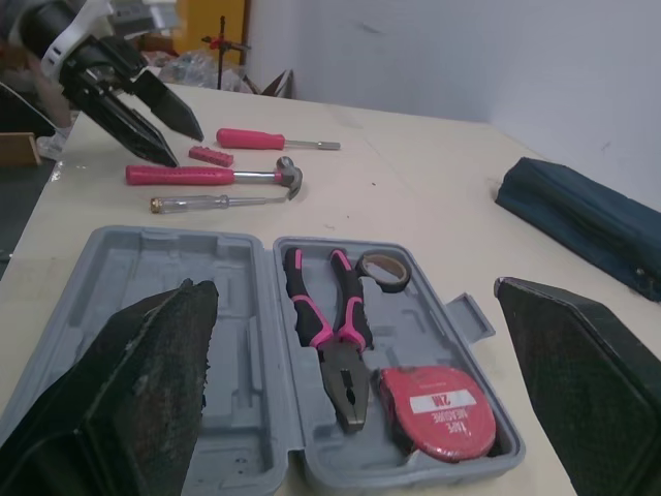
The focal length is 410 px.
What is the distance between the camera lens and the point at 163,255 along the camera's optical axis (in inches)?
11.85

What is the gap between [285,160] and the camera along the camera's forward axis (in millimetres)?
454

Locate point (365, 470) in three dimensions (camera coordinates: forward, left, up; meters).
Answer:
(0.196, -0.015, -0.107)

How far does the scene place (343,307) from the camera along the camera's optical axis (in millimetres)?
283

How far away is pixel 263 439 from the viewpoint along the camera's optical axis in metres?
0.20

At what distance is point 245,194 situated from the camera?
0.42 metres

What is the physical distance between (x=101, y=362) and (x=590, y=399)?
77mm

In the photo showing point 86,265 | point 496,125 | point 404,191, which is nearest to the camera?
point 86,265

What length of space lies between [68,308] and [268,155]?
1.095 feet

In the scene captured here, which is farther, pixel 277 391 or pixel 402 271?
pixel 402 271

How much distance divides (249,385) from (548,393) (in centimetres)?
17.2

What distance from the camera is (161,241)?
0.30 m

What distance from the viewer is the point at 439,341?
0.28 m

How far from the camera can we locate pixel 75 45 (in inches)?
12.14

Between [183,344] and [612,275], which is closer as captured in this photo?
[183,344]

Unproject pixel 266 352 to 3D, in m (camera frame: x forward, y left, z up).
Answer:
(0.233, 0.038, -0.060)

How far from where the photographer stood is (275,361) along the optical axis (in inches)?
9.08

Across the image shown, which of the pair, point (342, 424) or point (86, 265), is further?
point (86, 265)

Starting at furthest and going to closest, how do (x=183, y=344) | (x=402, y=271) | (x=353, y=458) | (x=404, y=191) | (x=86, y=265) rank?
(x=404, y=191), (x=402, y=271), (x=86, y=265), (x=353, y=458), (x=183, y=344)

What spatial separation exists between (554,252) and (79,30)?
0.50m

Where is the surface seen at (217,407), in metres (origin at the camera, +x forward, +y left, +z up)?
(0.204, 0.058, -0.080)

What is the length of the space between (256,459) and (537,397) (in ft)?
0.48

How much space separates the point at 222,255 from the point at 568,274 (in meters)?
0.35
